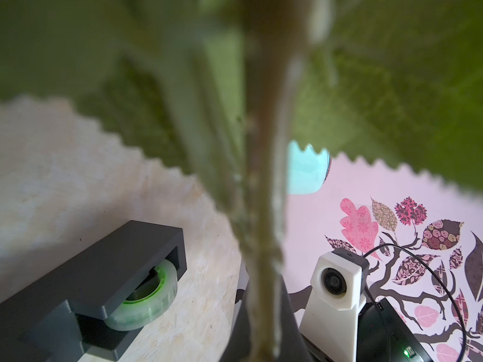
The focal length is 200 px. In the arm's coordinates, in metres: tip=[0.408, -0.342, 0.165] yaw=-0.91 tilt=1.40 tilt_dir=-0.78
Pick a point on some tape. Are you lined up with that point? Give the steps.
Tape: at (135, 313)
Going straight down, the gripper lands at: (21, 252)
Offset right in the picture: about 0.005 m
Offset up in the picture: about -0.039 m
Picture right, in the arm's axes = (cos(yaw), sin(yaw)) = (cos(-0.91), sin(-0.91)) = (0.614, -0.790)
Picture up, in the arm's axes = (-sin(yaw), cos(yaw)) = (0.790, 0.614)
Move = offset right * picture right + offset up * picture up = 0.005 * (0.614, -0.790) + (-0.039) * (0.790, 0.614) = (-0.028, -0.028) m
Target = tip + move = (0.408, -0.342) + (-0.028, -0.028) = (0.380, -0.370) m
Length of the move = sqrt((-0.028)^2 + (-0.028)^2) = 0.040 m
Lined up (within 0.02 m)? 0.040 >= 0.02, so no
